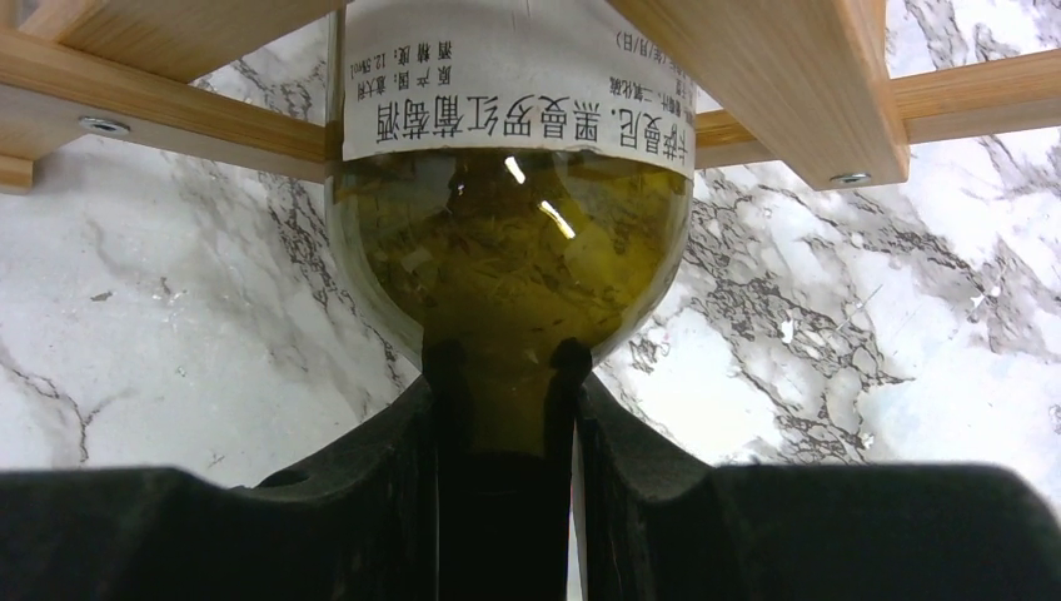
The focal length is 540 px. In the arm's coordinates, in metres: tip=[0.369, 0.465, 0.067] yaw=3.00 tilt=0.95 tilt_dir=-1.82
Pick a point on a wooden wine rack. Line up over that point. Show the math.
Wooden wine rack: at (100, 56)
Where the gripper would land: (514, 373)
Error right in the image: about -0.072 m
Error up in the image: about 0.054 m
Image right, in the arm's axes = (cos(yaw), sin(yaw)) = (cos(3.00), sin(3.00)) = (-0.990, 0.141)
Image up, in the arm's axes = (-sin(yaw), cos(yaw)) = (-0.141, -0.990)
Move = error right * image right + error up * image up = -0.072 * (-0.990, 0.141) + 0.054 * (-0.141, -0.990) = (0.064, -0.064) m
Target = tip + move = (0.369, 0.465) + (0.064, -0.064) = (0.433, 0.401) m
Length of the move = sqrt(0.064^2 + (-0.064)^2) = 0.091 m
Lined up already (within 0.02 m)? 0.091 >= 0.02, so no
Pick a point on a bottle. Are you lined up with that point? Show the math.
Bottle: at (509, 184)
Where the gripper would land: (514, 373)
Error right in the image: about -0.008 m
Error up in the image: about 0.032 m
Image right, in the arm's axes = (cos(yaw), sin(yaw)) = (cos(3.00), sin(3.00)) = (-0.990, 0.141)
Image up, in the arm's axes = (-sin(yaw), cos(yaw)) = (-0.141, -0.990)
Move = error right * image right + error up * image up = -0.008 * (-0.990, 0.141) + 0.032 * (-0.141, -0.990) = (0.003, -0.033) m
Target = tip + move = (0.369, 0.465) + (0.003, -0.033) = (0.372, 0.432) m
Length of the move = sqrt(0.003^2 + (-0.033)^2) = 0.033 m
Lined up (within 0.02 m)? 0.033 >= 0.02, so no
